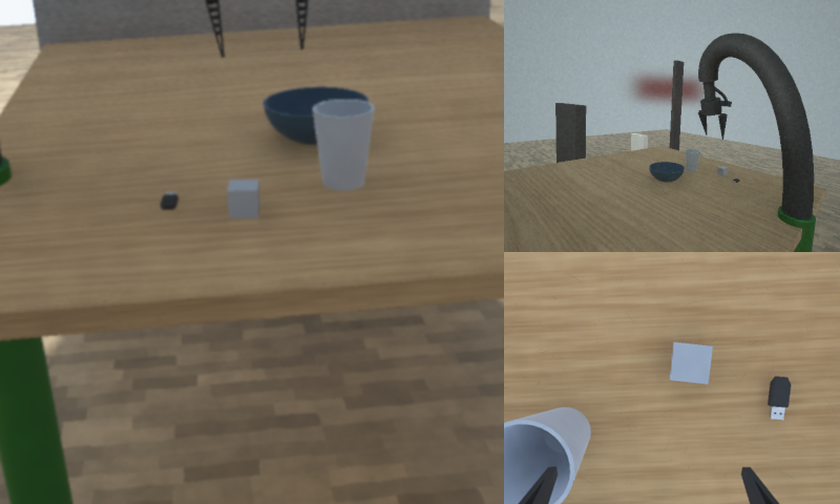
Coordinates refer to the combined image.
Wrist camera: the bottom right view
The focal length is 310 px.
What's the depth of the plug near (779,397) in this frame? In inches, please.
11
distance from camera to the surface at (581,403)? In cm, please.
29
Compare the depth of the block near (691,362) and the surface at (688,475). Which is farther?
surface at (688,475)
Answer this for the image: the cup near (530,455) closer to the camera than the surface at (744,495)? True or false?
true
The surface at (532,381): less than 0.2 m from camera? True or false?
false
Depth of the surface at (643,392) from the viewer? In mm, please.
295
